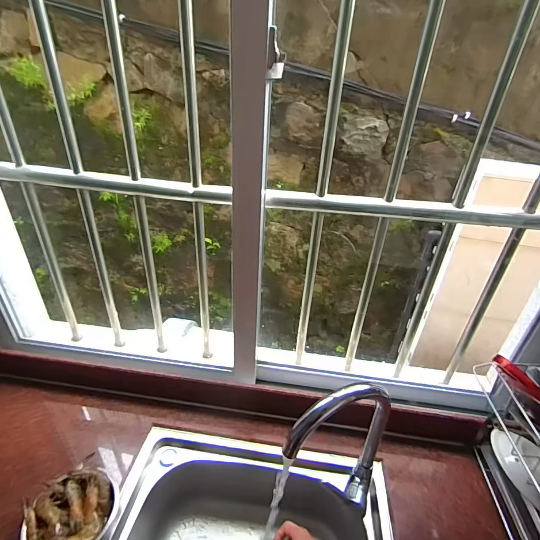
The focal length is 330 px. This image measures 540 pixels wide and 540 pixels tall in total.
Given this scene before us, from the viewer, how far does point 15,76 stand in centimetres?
167.4

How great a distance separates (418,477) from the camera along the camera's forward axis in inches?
25.92

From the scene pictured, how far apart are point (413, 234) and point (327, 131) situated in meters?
1.379

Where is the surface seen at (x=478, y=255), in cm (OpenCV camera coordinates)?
(94.5, -6.7, 147.8)

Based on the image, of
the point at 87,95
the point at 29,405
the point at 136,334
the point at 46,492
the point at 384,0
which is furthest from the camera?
the point at 87,95

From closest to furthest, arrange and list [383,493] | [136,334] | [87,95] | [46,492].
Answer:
[46,492]
[383,493]
[136,334]
[87,95]

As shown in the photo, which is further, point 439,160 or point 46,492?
point 439,160

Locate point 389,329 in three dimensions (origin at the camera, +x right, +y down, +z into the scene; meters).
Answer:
(0.747, 0.369, 2.035)

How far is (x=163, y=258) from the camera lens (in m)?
2.062

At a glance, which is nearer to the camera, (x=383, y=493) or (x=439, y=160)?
(x=383, y=493)

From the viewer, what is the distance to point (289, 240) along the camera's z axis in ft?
6.154

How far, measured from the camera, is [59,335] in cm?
100.4

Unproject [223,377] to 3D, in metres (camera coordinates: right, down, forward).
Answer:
(-0.111, 0.258, 0.777)

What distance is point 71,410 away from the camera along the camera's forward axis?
0.737m

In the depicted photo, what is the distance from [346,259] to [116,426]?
1474 millimetres

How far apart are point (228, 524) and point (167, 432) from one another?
0.253m

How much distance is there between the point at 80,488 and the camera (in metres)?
0.561

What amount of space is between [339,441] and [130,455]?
17.14 inches

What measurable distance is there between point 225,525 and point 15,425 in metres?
0.507

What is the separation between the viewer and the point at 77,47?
1656 millimetres

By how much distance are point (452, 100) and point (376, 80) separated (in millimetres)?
377

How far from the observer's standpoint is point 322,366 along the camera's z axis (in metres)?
0.909

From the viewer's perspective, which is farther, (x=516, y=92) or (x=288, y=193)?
(x=516, y=92)
